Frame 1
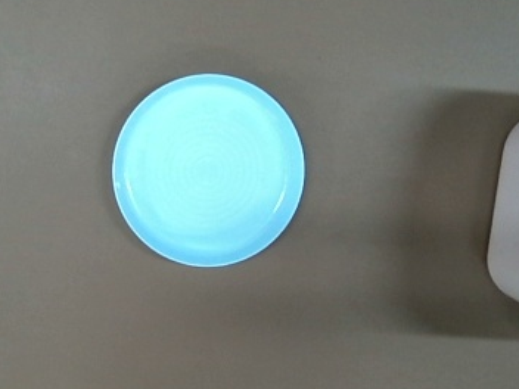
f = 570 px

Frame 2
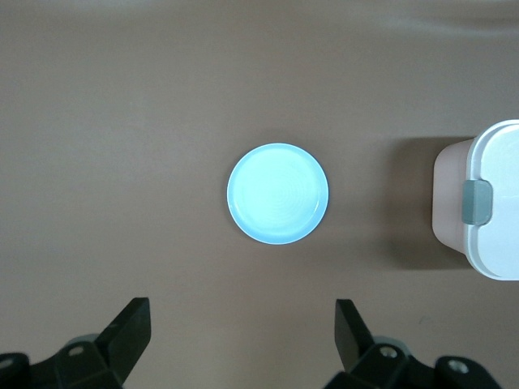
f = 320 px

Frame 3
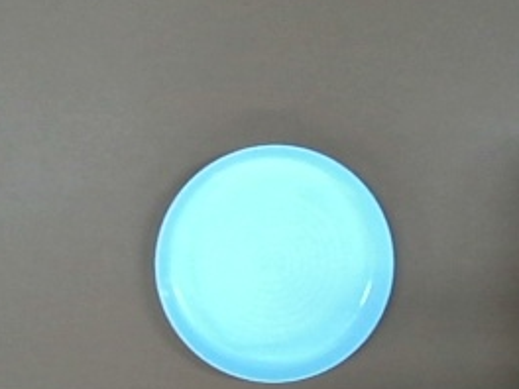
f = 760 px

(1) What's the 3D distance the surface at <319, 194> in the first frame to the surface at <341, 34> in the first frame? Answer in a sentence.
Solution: The distance of the surface at <319, 194> in the first frame from the surface at <341, 34> in the first frame is about 6.2 inches.
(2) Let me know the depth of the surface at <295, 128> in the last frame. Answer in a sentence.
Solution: Looking through the camera, the surface at <295, 128> in the last frame is about 24.3 inches away.
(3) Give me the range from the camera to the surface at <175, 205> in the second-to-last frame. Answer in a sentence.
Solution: The surface at <175, 205> in the second-to-last frame appears at a camera distance of 23.2 inches.
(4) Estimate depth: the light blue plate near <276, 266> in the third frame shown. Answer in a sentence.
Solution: From where the picture was taken, the light blue plate near <276, 266> in the third frame shown is about 23.9 inches away.
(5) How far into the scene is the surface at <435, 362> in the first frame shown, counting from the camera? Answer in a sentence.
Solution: The range from the camera to the surface at <435, 362> in the first frame shown is 24.9 inches.
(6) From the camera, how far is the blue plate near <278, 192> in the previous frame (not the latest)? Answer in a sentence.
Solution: The picture puts the blue plate near <278, 192> in the previous frame (not the latest) at a depth of 23.2 inches.
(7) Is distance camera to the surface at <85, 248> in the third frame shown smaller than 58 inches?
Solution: Yes
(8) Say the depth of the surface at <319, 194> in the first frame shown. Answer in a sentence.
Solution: Measured from the camera, the surface at <319, 194> in the first frame shown is 23.3 inches away.
